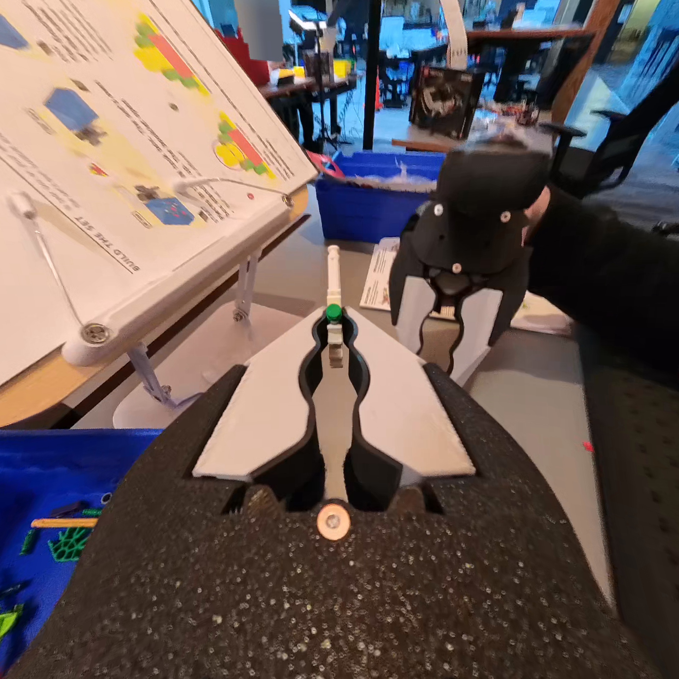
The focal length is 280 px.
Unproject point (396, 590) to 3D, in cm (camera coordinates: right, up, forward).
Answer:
(0.9, -3.8, 4.3)

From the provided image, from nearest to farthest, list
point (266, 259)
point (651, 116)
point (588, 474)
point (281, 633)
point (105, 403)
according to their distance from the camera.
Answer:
1. point (281, 633)
2. point (588, 474)
3. point (105, 403)
4. point (266, 259)
5. point (651, 116)

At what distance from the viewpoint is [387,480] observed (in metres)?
0.069

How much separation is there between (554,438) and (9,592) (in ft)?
1.577

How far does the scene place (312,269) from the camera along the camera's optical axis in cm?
49.7

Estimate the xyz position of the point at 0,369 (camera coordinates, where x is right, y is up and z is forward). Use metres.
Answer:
(-0.167, -0.015, 0.140)

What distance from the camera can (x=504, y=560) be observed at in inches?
1.82

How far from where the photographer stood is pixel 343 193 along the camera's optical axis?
0.484 metres

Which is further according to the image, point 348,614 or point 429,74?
point 429,74

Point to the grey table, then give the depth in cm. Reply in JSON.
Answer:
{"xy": [293, 272], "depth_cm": 49.1}

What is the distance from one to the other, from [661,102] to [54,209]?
7.662 ft

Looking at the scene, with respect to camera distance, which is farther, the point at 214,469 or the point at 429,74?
the point at 429,74

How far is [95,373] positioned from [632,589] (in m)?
0.384

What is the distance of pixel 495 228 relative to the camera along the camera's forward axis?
0.193m

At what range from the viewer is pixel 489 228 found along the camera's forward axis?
0.637 ft

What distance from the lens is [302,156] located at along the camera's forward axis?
31.7 cm

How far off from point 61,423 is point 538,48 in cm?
311.2

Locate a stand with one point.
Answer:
[205,289]

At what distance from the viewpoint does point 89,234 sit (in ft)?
0.583

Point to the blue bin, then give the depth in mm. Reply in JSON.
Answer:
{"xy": [55, 477], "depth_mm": 238}
